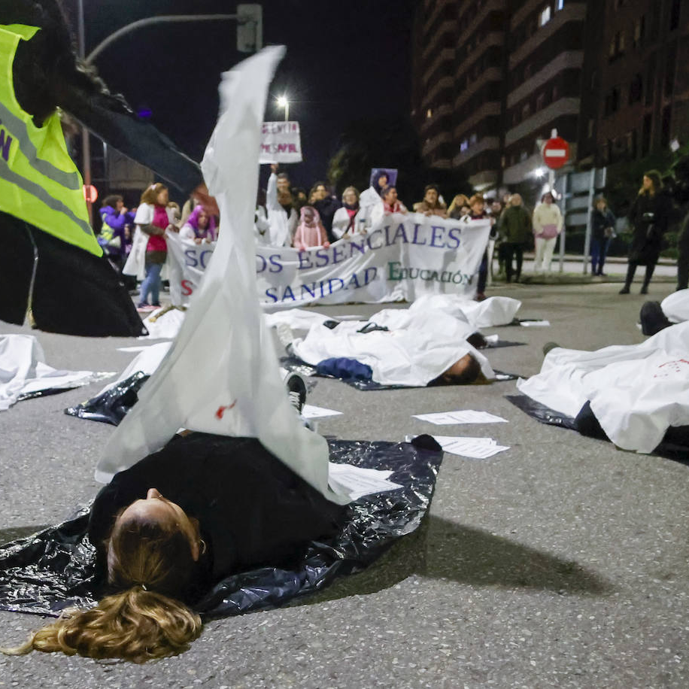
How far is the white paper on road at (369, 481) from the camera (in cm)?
260.9
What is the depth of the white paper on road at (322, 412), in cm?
414.8
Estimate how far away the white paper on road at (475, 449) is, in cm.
338.1
